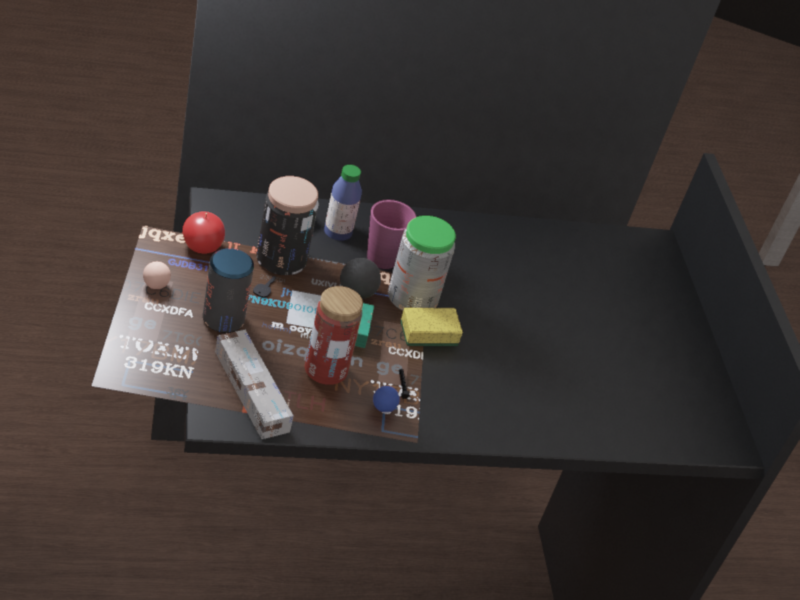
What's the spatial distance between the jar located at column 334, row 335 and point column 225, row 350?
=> About 0.17 metres
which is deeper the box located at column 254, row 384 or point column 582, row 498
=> Point column 582, row 498
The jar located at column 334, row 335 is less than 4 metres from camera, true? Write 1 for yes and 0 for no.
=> 1
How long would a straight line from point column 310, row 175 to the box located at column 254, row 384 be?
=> About 0.73 metres
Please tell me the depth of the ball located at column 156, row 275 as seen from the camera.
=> About 2.01 metres
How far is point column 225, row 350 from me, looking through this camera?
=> About 1.93 metres
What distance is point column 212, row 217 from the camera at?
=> About 2.10 metres
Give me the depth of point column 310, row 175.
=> About 2.53 metres
